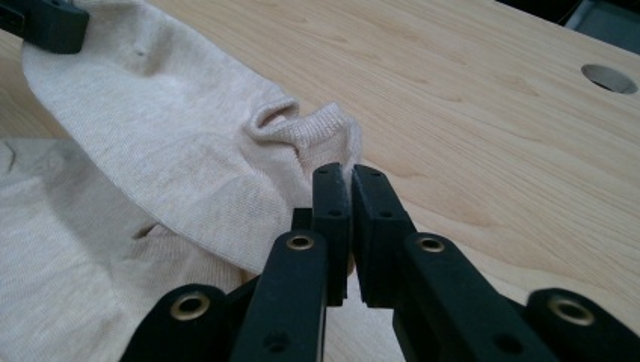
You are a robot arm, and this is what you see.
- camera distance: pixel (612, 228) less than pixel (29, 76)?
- No
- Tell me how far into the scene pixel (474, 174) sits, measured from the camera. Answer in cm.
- Pixel (474, 174) is at a depth of 21.2 centimeters.
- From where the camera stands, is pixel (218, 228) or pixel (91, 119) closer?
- Weighing pixel (218, 228) against pixel (91, 119) for camera distance, the nearer is pixel (218, 228).
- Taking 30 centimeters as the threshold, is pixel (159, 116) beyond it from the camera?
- No
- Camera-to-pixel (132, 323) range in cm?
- The estimated depth of pixel (132, 323) from the camera is 12.8 centimeters.
